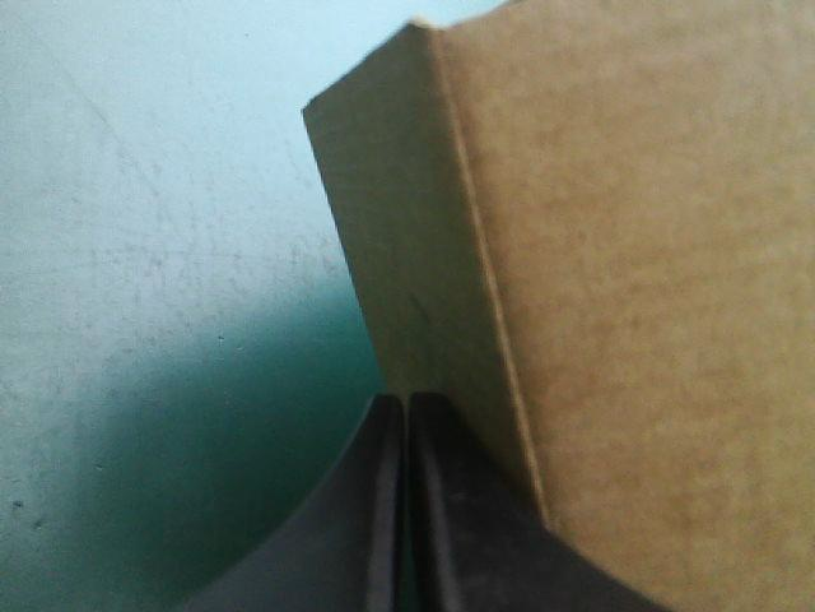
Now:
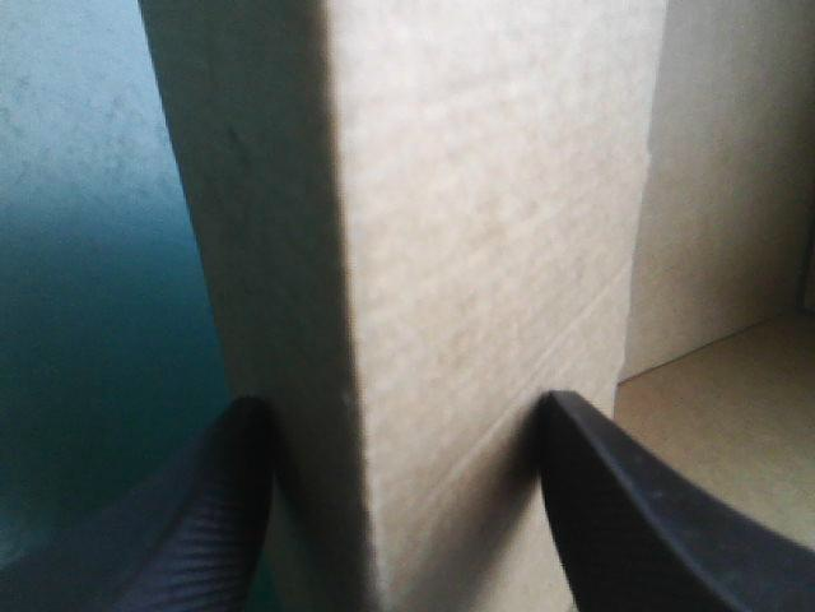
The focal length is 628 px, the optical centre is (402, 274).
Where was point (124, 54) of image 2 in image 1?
[289, 217]
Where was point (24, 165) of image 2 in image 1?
[251, 315]
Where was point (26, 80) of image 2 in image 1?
[237, 257]
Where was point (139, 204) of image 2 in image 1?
[325, 323]
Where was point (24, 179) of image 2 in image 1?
[254, 325]
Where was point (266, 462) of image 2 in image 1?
on the gripper
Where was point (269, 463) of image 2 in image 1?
on the gripper
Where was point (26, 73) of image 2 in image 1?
[236, 251]
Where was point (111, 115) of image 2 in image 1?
[293, 264]
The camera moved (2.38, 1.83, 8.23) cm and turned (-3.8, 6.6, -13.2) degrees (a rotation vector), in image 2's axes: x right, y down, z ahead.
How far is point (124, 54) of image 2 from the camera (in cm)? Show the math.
Same point in image 1: (289, 217)
Lens distortion: small
Without the rotation = (289, 217) rotated by (3.8, -6.6, 13.2) degrees = (233, 139)
Shift in x = 233 − 124 = 109 px
Pixels from centre = 233 − 402 = -169 px
Depth = (focal length × move right − pixels from centre × move ahead) / shift = (628 × 2.38 − (-169) × 8.23) / 109 = (1494.64 − (-1390.87)) / 109 = 2885.51 / 109 = 26.5 cm
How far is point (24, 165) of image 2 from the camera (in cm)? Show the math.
Same point in image 1: (251, 315)
Lens distortion: small
Without the rotation = (251, 315) rotated by (3.8, -6.6, 13.2) degrees = (172, 229)
Shift in x = 172 − 24 = 148 px
Pixels from centre = 172 − 402 = -230 px
Depth = (focal length × move right − pixels from centre × move ahead) / shift = (628 × 2.38 − (-230) × 8.23) / 148 = (1494.64 − (-1892.9)) / 148 = 3387.54 / 148 = 22.9 cm
